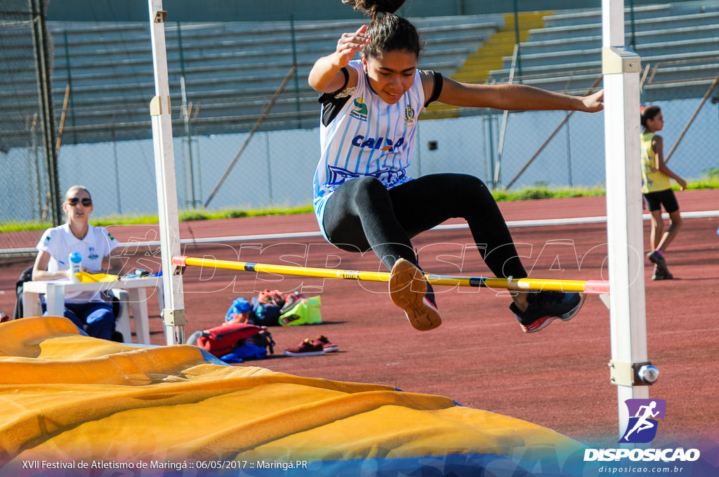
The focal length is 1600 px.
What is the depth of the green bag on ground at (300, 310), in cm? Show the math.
Edges: (278, 318), (321, 314)
Real size ~ 31.9 cm
Apparent size = sqrt((321 - 278)**2 + (318 - 314)**2) = 43 px
Depth = focal length * real size / apparent size = 1600 * 31.9 / 43 = 1187.0 cm
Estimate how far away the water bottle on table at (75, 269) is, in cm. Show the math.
Edges: (74, 251), (76, 283)
Real size ~ 17.7 cm
Apparent size = sqrt((76 - 74)**2 + (283 - 251)**2) = 32 px
Depth = focal length * real size / apparent size = 1600 * 17.7 / 32 = 885.0 cm
